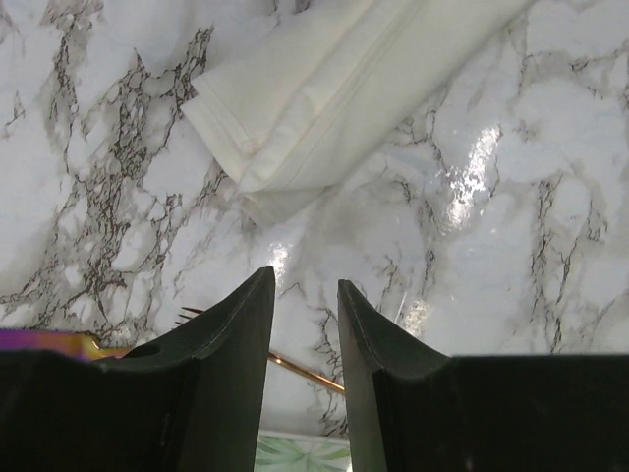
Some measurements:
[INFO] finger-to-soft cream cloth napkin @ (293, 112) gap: 128 millimetres
